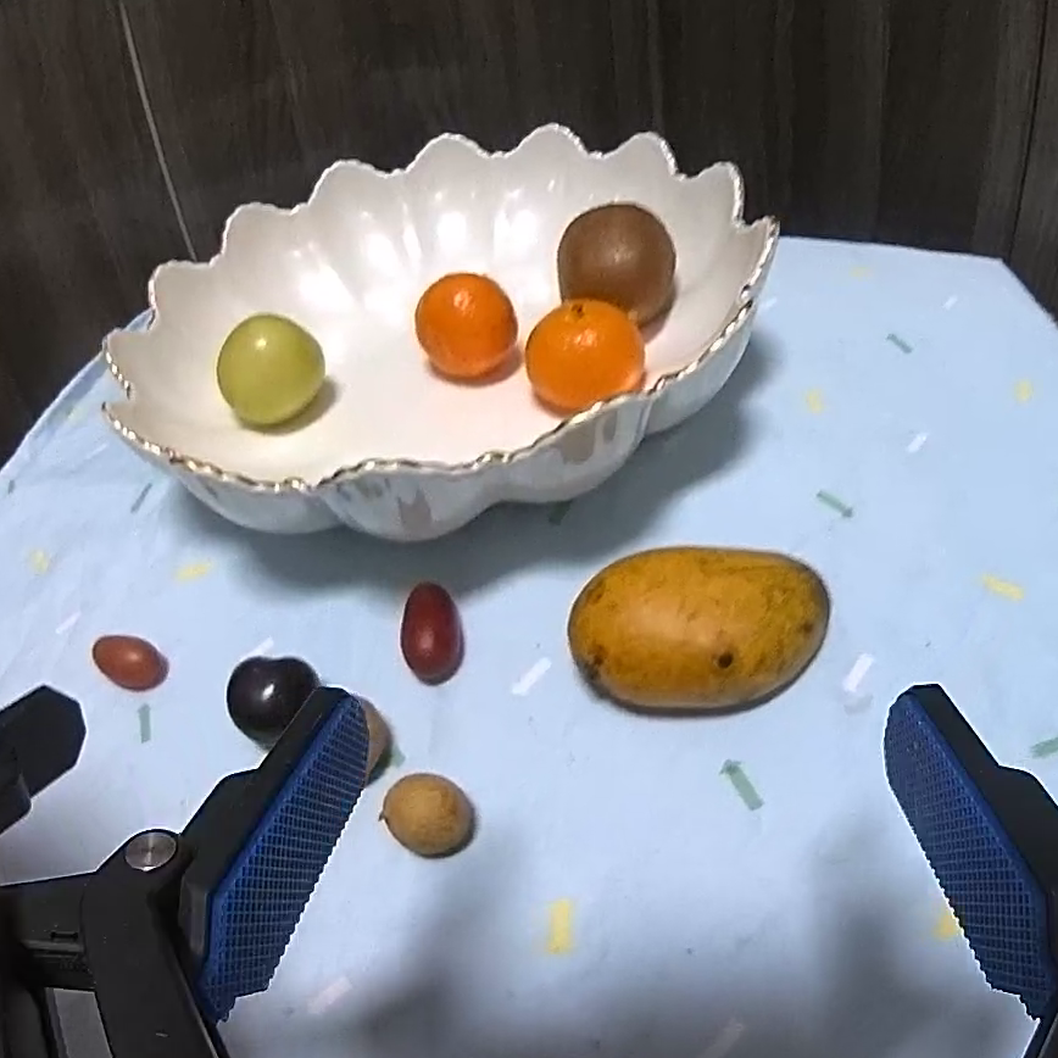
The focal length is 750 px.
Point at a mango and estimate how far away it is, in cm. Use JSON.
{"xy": [685, 629], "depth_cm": 19.1}
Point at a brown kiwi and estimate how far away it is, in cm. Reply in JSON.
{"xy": [617, 255], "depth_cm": 30.4}
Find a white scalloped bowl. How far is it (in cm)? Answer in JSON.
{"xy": [421, 228], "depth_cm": 39.0}
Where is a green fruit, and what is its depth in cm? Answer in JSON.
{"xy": [272, 360], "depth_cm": 28.1}
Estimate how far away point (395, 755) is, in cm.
20.1
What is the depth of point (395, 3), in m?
0.469
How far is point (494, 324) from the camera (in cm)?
30.1
